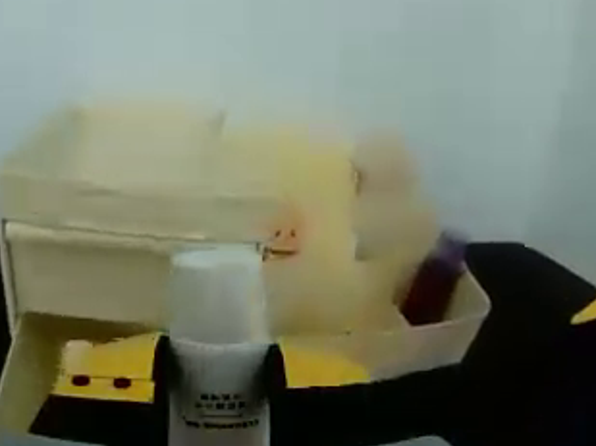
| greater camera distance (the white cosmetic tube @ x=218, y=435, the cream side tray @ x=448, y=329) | The cream side tray. |
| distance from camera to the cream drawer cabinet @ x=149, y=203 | 0.178 m. |
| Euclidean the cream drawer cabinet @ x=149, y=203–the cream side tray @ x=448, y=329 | 0.240 m. |
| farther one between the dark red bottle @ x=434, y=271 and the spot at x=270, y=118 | The spot at x=270, y=118. |
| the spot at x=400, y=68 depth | 0.431 m. |
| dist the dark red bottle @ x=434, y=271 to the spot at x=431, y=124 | 0.235 m. |
